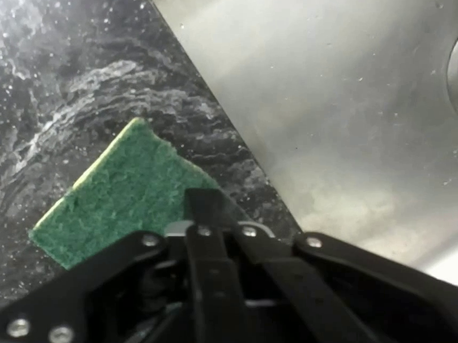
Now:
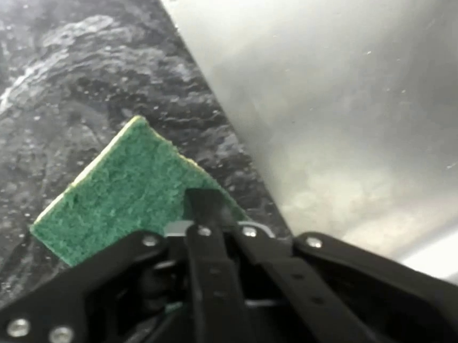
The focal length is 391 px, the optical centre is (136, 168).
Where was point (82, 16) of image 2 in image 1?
[106, 62]
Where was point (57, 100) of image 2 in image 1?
[85, 143]
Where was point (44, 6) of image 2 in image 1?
[69, 53]
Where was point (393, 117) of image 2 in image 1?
[389, 138]
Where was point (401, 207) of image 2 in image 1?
[405, 224]
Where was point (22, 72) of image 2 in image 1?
[50, 118]
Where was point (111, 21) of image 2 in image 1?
[134, 66]
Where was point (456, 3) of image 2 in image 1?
[435, 30]
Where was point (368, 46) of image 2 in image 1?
[360, 73]
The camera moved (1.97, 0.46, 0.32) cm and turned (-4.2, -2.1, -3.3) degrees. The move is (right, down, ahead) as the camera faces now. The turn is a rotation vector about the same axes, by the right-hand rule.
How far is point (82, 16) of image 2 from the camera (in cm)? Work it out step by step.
In image 1: (106, 62)
Lens distortion: small
With the camera's turn undone = (106, 62) rotated by (4.2, 2.1, 3.3) degrees = (127, 30)
Disparity in x = 127 - 82 = 45 px
Pixels from centre = 127 - 136 = -9 px
Depth = (focal length · move right - pixels from centre · move ahead) / disparity = (391 · 1.97 - (-9) · 0.32) / 45 = (770.27 - (-2.88)) / 45 = 773.15 / 45 = 17.2 cm
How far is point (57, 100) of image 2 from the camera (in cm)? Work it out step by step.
In image 1: (85, 143)
Lens distortion: small
With the camera's turn undone = (85, 143) rotated by (4.2, 2.1, 3.3) degrees = (102, 112)
Disparity in x = 102 - 57 = 45 px
Pixels from centre = 102 - 136 = -34 px
Depth = (focal length · move right - pixels from centre · move ahead) / disparity = (391 · 1.97 - (-34) · 0.32) / 45 = (770.27 - (-10.88)) / 45 = 781.15 / 45 = 17.4 cm
